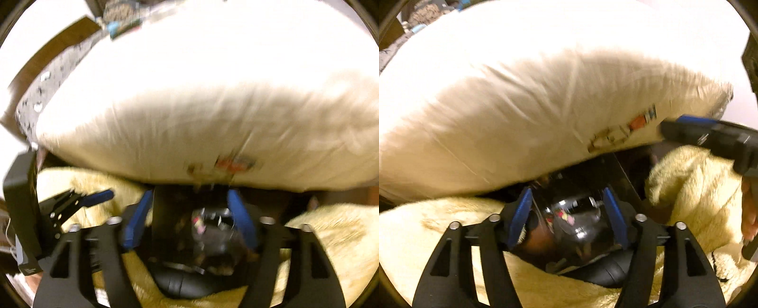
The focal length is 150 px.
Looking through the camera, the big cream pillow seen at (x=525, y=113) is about 113 mm away.
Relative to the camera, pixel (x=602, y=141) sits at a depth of 219 mm.
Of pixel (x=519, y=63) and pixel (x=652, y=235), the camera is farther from pixel (x=519, y=63).
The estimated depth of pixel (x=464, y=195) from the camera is 210 mm.
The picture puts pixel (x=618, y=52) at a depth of 98 mm.
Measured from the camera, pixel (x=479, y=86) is 82 mm away.
